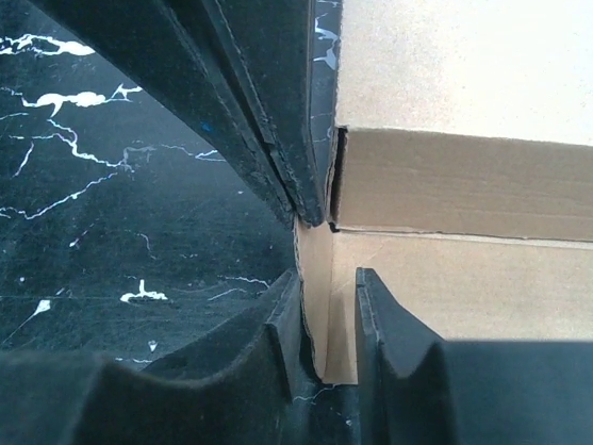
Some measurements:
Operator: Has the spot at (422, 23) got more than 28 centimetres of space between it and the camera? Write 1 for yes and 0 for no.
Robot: 0
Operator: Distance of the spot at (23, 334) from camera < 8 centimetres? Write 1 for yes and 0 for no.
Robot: 0
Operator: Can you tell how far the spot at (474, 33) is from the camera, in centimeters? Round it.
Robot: 15 centimetres
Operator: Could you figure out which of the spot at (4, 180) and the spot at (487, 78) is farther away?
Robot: the spot at (4, 180)
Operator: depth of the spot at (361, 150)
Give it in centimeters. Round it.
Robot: 14 centimetres
